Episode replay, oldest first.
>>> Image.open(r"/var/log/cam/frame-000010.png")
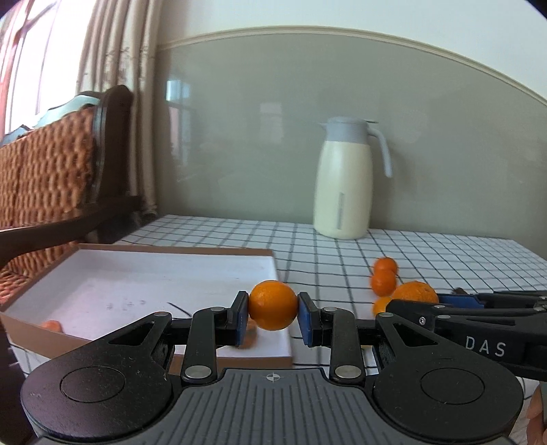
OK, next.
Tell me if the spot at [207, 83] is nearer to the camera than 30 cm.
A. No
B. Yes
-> A.
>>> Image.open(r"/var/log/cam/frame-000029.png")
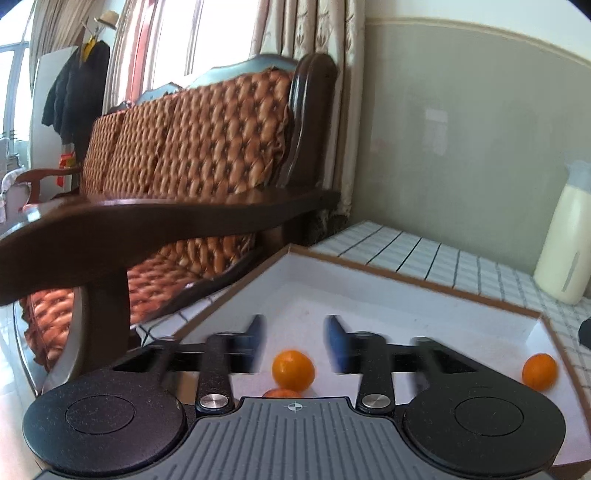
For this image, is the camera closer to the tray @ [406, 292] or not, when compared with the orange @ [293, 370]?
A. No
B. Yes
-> A.
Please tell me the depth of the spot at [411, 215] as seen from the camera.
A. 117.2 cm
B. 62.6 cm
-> B.
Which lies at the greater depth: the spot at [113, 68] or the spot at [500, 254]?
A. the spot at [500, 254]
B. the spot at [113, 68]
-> B.
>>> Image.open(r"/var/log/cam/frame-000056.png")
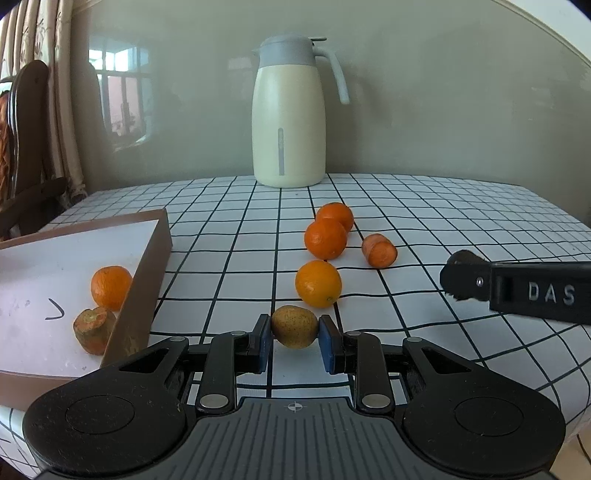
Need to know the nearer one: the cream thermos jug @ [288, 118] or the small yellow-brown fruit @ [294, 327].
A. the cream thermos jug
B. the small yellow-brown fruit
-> B.
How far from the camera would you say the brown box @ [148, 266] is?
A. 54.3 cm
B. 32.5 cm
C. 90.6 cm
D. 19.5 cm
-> D.
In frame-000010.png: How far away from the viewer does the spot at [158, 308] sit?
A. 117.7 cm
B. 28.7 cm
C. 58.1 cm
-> B.
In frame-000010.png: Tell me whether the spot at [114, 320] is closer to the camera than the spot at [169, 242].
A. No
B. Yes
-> B.
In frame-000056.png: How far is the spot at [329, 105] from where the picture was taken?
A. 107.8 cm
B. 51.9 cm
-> B.
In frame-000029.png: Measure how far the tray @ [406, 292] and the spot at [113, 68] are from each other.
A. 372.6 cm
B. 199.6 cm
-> B.
